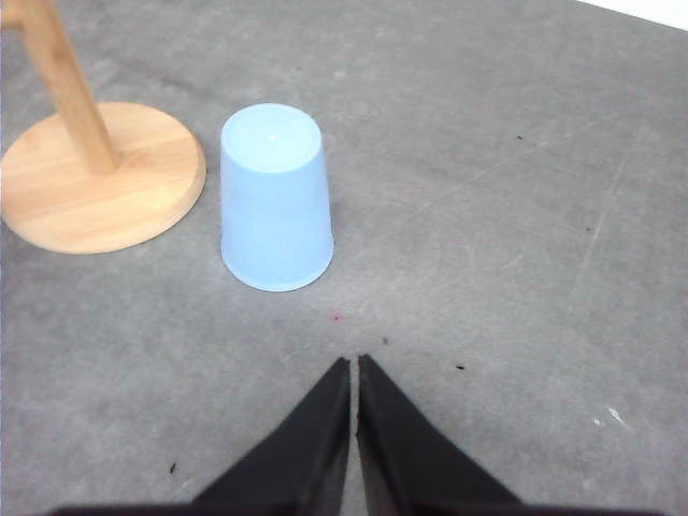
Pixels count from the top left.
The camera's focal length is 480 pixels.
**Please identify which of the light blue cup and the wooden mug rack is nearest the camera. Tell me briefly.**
The light blue cup is closer to the camera.

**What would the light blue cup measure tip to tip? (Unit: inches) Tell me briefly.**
Around 4.9 inches, longest side.

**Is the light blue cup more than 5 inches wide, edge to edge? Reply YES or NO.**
NO

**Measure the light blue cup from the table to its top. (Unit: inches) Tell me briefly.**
I'd say 4.2 inches.

